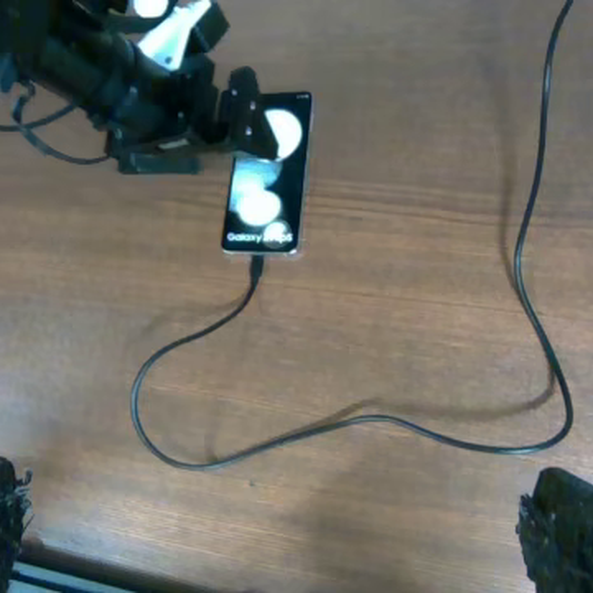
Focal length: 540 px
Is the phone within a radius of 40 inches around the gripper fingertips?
Yes
